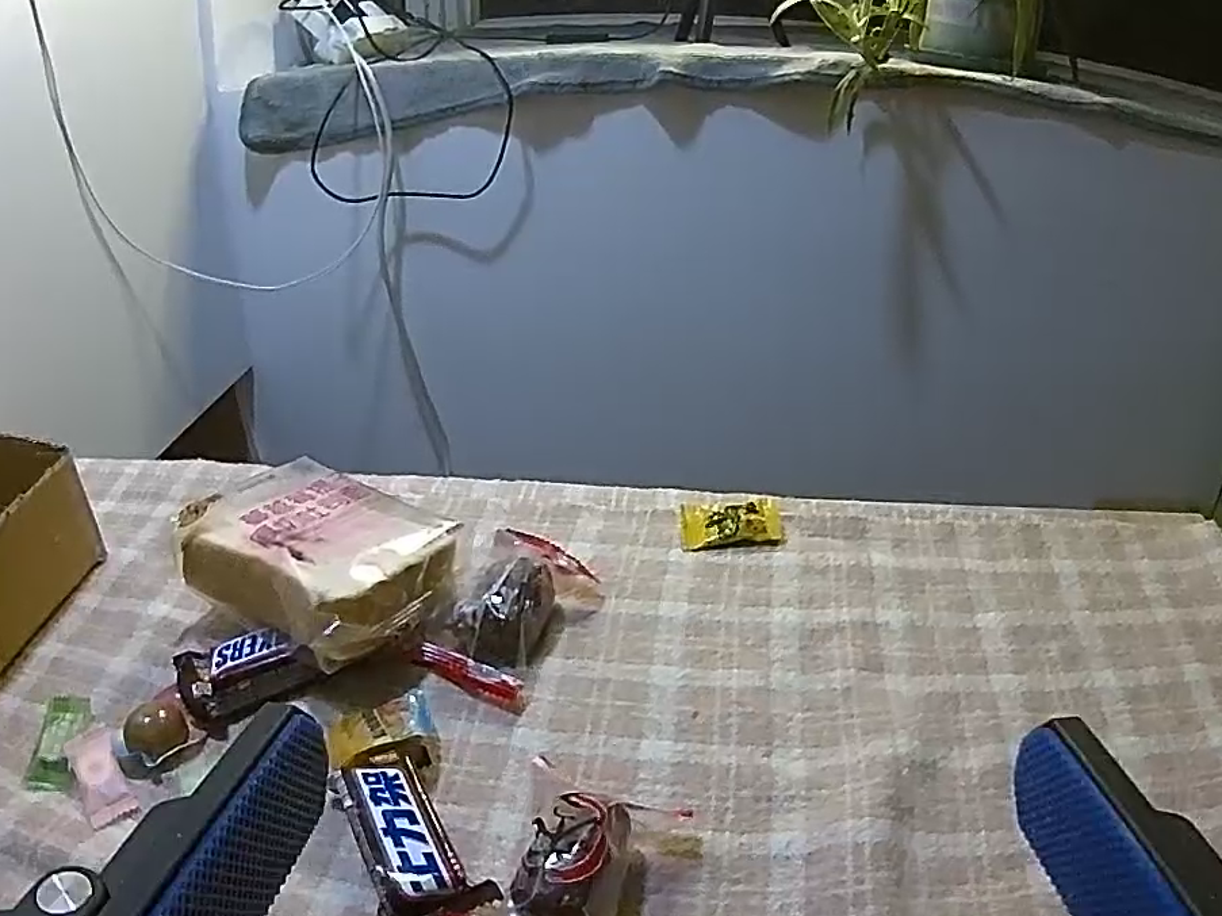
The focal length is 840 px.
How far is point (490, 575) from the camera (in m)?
0.33
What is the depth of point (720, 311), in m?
0.78
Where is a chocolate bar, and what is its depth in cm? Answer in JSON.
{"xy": [256, 667], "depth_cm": 29.3}
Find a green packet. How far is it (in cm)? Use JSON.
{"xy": [68, 716], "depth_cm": 27.6}
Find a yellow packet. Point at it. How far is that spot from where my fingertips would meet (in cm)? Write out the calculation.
Where the fingertips would meet: pixel (671, 713), depth ≈ 12.9 cm
Yellow packet: pixel (744, 521), depth ≈ 39.1 cm
Forward = object depth - fingertip depth = 39.1 - 12.9 = 26.2 cm
Right of the fingertips ≈ 3.7 cm
Down from the fingertips ≈ -1.8 cm
Straight-line distance = √(forward² + right² + down²) = √(26.2² + 3.7² + (-1.8)²) = 26.5 cm
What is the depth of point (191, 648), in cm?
32.1
